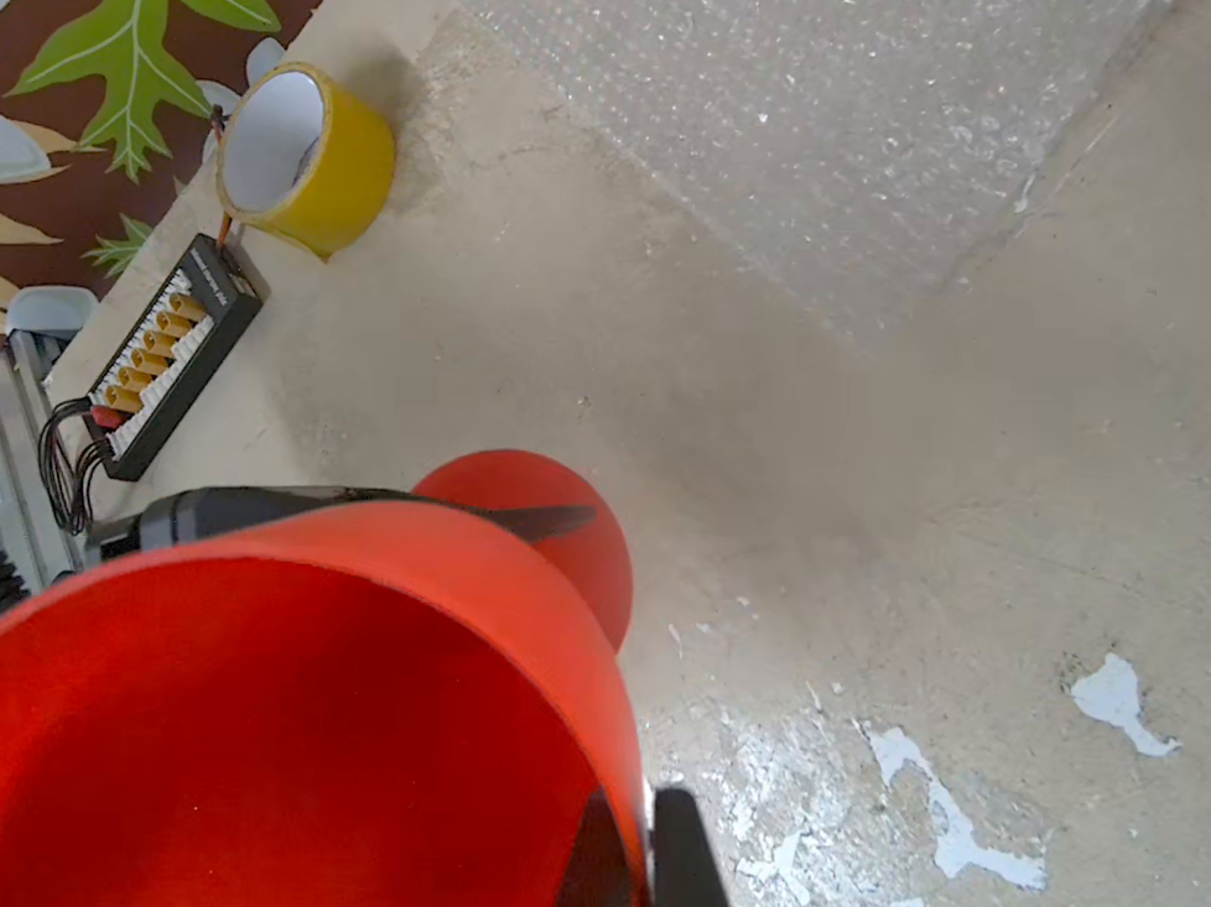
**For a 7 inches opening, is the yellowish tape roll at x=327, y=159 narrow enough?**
yes

